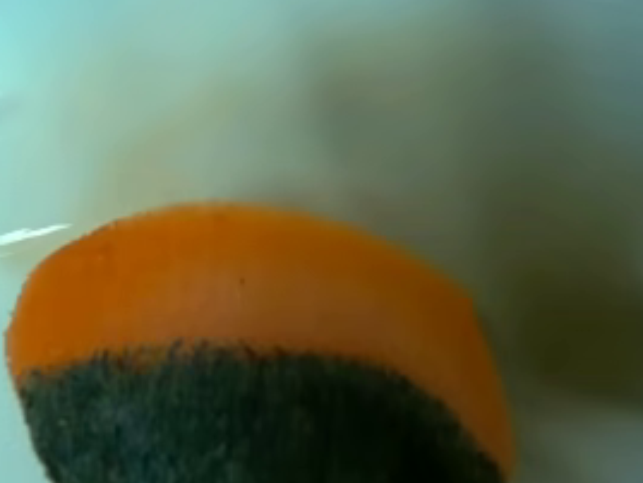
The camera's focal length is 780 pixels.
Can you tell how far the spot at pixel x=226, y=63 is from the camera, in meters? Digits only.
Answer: 0.109
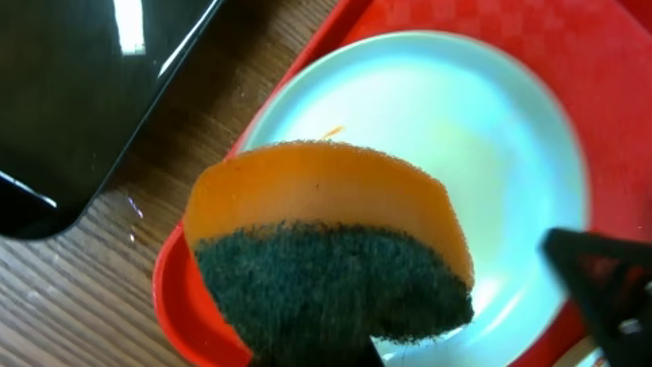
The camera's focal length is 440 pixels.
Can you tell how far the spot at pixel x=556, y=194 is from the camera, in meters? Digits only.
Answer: 0.244
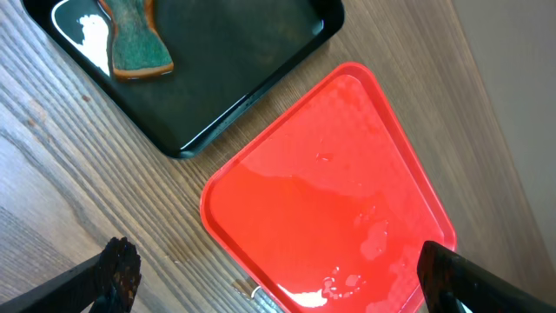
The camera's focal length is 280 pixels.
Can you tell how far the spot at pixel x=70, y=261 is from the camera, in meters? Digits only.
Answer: 0.271
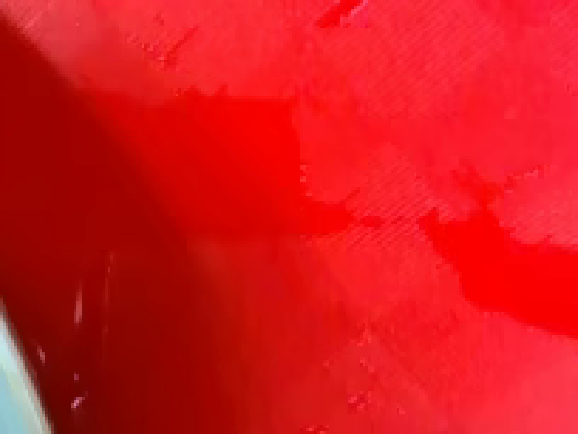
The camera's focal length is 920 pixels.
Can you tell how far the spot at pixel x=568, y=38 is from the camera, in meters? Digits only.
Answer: 0.085
